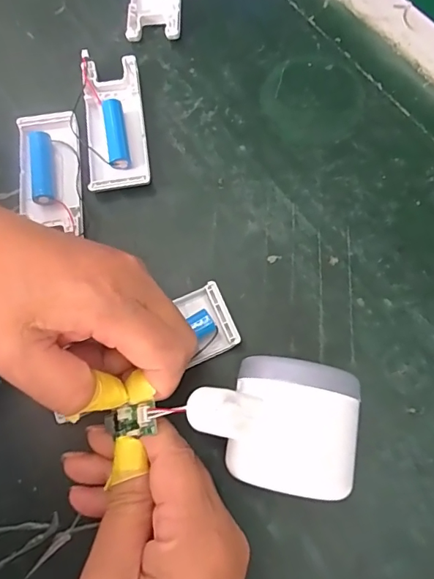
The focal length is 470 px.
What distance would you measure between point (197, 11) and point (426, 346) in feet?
0.967

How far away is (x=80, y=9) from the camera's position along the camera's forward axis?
34.4 cm

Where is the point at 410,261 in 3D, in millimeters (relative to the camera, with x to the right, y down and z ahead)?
(119, -19, 286)

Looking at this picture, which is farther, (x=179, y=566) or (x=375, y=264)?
(x=375, y=264)

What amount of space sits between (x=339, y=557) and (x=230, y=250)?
171mm

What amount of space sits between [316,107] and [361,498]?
24.3 centimetres

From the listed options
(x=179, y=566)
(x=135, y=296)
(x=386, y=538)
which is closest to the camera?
(x=179, y=566)

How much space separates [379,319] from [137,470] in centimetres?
15.6

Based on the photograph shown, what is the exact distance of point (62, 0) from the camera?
0.345 m

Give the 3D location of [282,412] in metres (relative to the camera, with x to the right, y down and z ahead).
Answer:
(0.029, 0.053, 0.216)

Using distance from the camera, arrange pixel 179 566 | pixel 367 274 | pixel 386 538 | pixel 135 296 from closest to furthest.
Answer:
pixel 179 566
pixel 135 296
pixel 386 538
pixel 367 274

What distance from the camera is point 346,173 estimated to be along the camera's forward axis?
0.304m

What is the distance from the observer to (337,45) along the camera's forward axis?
1.082 ft

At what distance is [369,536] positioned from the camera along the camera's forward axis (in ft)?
0.819

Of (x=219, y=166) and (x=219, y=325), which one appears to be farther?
(x=219, y=166)

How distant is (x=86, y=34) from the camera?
340 millimetres

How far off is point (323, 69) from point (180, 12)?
0.118 metres

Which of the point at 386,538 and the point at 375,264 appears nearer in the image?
the point at 386,538

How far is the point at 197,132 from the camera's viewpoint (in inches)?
12.46

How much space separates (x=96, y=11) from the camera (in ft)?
1.127

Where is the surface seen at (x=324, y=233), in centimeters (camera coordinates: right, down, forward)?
(6.9, -3.7, 29.3)

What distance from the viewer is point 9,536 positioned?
0.840ft

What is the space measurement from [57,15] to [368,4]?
24.2 centimetres
